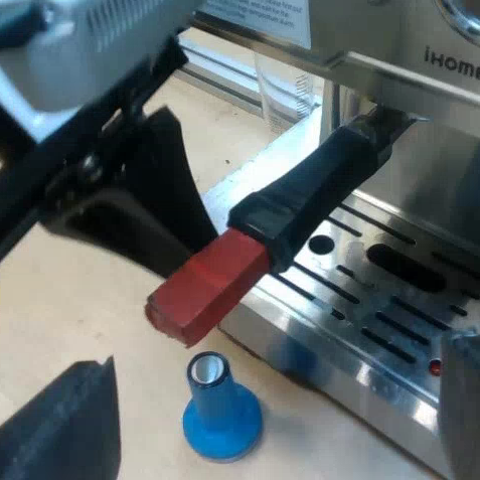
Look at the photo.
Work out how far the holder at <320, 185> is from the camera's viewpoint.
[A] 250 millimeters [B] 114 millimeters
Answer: [A] 250 millimeters
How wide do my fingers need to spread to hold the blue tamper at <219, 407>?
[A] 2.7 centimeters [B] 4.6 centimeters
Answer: [B] 4.6 centimeters
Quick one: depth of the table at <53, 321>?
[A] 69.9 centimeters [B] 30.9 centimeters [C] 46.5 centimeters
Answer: [C] 46.5 centimeters
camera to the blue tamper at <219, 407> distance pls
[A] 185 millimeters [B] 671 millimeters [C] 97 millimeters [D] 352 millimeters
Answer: [D] 352 millimeters
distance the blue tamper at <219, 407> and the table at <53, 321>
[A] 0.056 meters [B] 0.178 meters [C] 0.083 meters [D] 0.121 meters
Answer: [B] 0.178 meters
